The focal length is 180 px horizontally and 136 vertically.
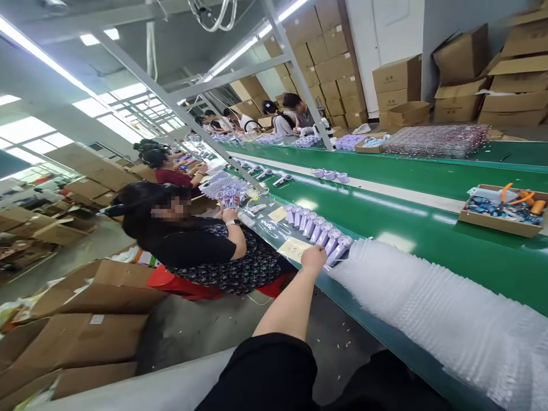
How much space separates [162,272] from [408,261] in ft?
6.512

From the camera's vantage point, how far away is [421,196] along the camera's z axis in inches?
25.97

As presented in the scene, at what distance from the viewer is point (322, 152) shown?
5.501 feet

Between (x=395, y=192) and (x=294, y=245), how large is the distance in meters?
0.593

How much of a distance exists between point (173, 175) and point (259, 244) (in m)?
1.676

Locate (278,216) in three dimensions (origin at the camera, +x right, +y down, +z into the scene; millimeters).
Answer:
(34, 82, 1070)

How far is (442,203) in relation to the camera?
1.913 ft

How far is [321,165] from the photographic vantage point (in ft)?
5.792

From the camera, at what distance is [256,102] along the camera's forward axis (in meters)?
3.451

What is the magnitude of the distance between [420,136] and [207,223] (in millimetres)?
1385

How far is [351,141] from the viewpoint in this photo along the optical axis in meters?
1.304

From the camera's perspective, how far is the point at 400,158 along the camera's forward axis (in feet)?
3.125

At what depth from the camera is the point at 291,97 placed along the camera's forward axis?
1.846 metres

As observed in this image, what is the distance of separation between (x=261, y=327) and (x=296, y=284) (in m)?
0.108

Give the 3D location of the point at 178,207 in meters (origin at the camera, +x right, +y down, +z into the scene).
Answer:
(-0.460, 0.014, 1.058)

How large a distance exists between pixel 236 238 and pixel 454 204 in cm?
98.9

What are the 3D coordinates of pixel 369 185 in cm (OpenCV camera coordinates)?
(51.5, -14.5, 88.9)

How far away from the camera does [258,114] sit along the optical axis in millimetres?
3565
